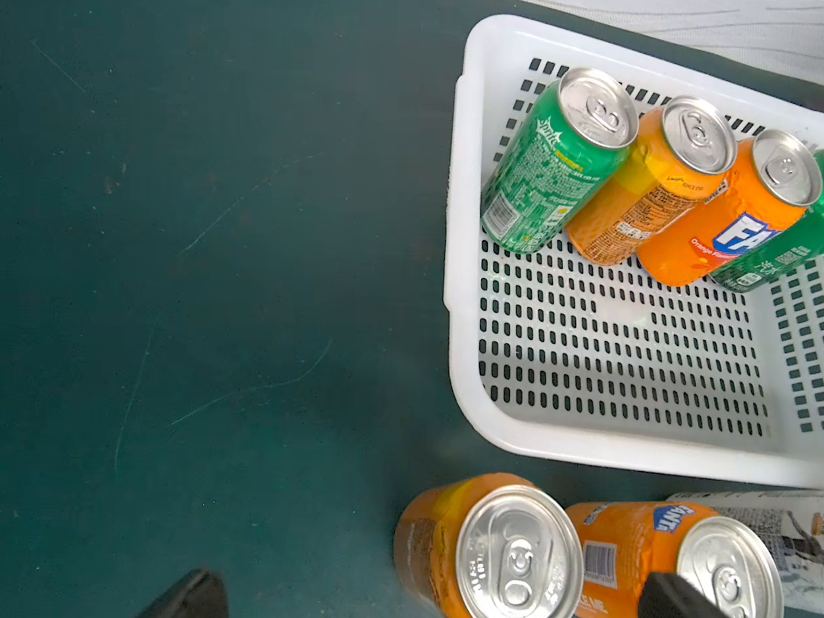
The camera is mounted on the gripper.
1. To find the orange can at [771, 185] in a copy of this photo flipped top-to-bottom, should you look on the right or left?
(a) left (b) right
b
2. When passing the orange can at [771, 185] over to the bright green can at [578, 131], does the object travel rightward in the photo?
(a) no (b) yes
a
3. Turn the image a quarter turn counterclockwise. Which of the Fanta can at [679, 539] or the bright green can at [578, 131] would then be further left?
(a) the bright green can (b) the Fanta can
a
